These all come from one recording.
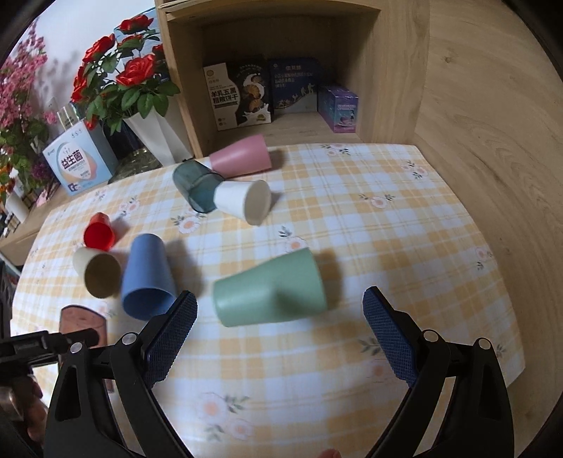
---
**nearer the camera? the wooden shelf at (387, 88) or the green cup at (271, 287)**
the green cup

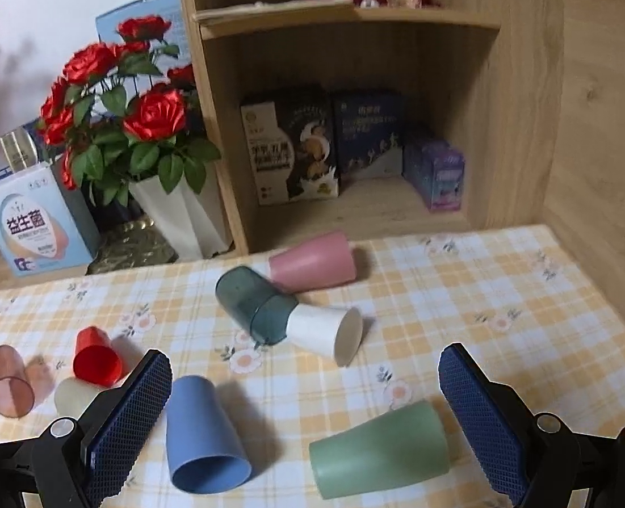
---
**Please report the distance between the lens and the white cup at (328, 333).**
Roughly 13.6 inches.

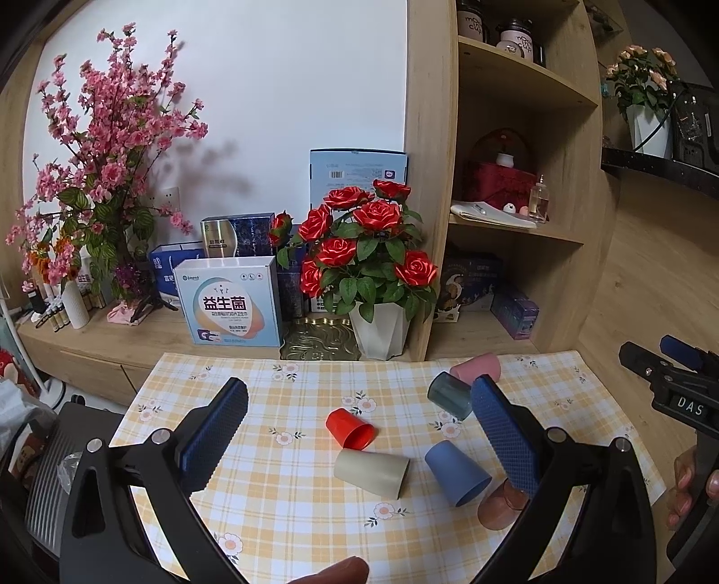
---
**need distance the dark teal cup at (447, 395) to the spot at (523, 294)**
I get 20.9 inches.

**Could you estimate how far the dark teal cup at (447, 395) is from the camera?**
I'd estimate 19.5 inches.

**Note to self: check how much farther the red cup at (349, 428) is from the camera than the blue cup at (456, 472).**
I'd say 3.1 inches.

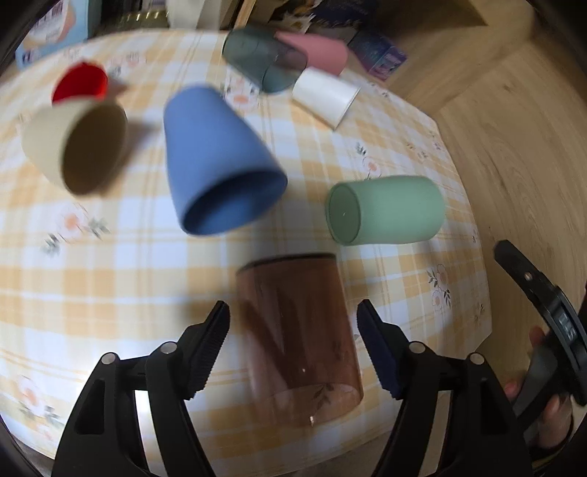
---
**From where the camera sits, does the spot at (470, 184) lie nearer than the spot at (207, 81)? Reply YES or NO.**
NO

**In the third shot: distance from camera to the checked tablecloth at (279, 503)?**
I'd say 12.8 inches.

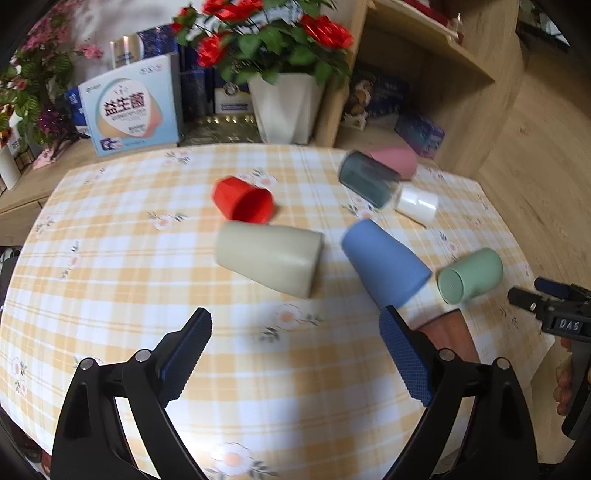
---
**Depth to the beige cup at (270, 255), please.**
Estimated at 8.2 inches.

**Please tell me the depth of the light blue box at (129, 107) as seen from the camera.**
About 14.2 inches.

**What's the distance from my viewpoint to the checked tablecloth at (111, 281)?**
Its depth is about 8.6 inches.

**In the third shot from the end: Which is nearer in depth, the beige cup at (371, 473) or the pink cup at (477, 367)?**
the beige cup

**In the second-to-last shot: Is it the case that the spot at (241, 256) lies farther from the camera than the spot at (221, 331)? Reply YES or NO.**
YES

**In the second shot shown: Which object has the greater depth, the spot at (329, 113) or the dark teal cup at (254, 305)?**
Probably the spot at (329, 113).

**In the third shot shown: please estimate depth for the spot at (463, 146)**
Approximately 28.5 inches.

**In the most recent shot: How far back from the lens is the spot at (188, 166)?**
The depth is 14.7 inches.

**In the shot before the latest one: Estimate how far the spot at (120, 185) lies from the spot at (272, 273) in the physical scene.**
Looks like 5.6 inches.

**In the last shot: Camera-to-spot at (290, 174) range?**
I'd say 15.4 inches.

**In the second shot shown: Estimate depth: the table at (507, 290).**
Approximately 17.2 inches.

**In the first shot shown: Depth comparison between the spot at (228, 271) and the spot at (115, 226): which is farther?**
The spot at (115, 226), it's more distant.

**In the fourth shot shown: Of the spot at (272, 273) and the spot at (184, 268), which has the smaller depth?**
The spot at (272, 273) is closer.

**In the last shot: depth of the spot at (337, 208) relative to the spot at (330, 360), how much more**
Looks like 5.5 inches.

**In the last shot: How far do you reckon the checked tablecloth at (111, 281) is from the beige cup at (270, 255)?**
roughly 8.5 inches

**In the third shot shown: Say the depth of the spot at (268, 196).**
Somewhere near 32.0 inches.

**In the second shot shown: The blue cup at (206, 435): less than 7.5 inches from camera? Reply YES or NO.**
NO

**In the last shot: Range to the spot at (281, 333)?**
It's 8.7 inches away.

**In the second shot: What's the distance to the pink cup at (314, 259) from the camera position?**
I'd estimate 17.6 inches.

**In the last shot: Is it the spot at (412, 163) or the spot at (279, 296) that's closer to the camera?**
Going with the spot at (279, 296).

